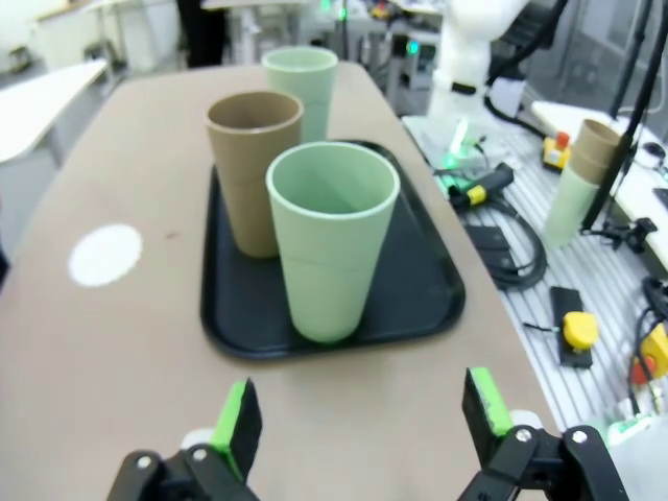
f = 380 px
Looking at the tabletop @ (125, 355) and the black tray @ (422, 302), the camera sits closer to the tabletop.
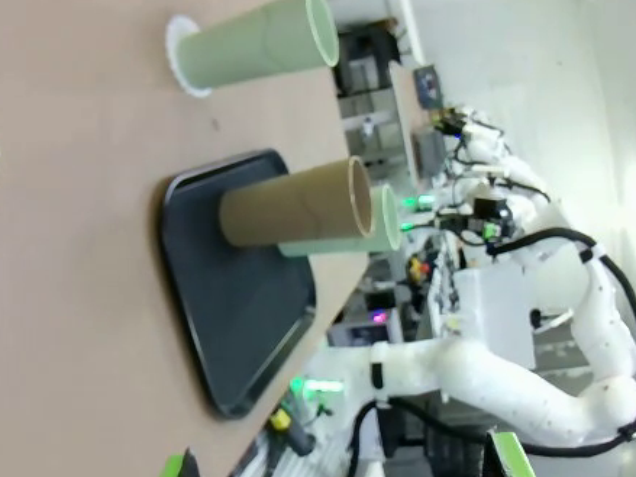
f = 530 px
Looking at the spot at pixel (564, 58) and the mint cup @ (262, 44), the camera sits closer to the mint cup @ (262, 44).
